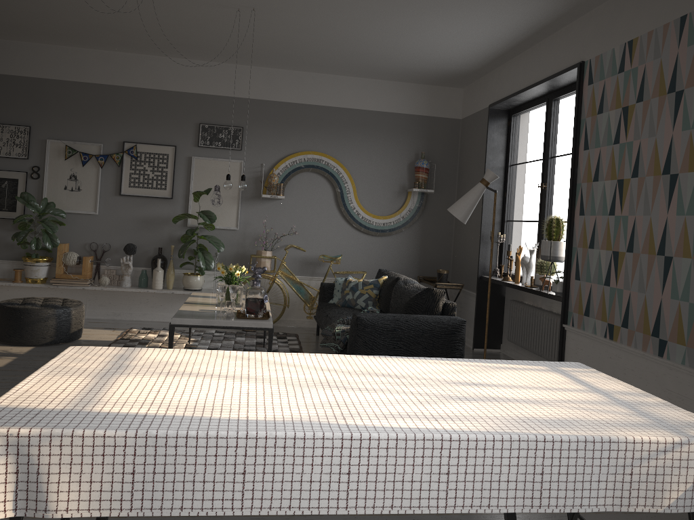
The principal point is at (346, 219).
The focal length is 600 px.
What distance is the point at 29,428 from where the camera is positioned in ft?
4.13

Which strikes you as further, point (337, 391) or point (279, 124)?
point (279, 124)

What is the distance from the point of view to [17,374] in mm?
4352

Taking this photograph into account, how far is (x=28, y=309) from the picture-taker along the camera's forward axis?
5165 millimetres

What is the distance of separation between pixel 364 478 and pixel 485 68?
18.6 feet

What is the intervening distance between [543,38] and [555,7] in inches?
29.5

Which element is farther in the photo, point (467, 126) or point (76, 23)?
point (467, 126)

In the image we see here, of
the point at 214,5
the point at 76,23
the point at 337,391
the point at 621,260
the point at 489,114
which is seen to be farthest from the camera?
the point at 489,114

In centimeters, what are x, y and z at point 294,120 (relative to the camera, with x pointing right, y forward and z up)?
(-62, 704, 115)

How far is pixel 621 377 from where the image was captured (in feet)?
12.8

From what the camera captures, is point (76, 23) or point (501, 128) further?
point (501, 128)

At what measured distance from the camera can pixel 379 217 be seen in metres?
7.16

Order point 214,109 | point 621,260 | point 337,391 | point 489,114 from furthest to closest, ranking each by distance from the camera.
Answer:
point 214,109
point 489,114
point 621,260
point 337,391

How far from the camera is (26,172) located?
21.5 feet

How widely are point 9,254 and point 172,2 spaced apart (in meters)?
3.51

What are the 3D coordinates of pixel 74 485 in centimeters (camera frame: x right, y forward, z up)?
(-57, 126, -56)

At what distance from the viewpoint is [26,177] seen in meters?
6.57

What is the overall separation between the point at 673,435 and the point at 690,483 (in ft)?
0.39

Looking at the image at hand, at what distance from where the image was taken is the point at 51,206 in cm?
639

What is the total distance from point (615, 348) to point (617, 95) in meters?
1.73

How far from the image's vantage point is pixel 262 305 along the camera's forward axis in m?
4.43

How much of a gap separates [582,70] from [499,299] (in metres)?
2.70

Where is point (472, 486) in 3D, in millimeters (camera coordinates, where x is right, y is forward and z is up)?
(293, 1403, -626)
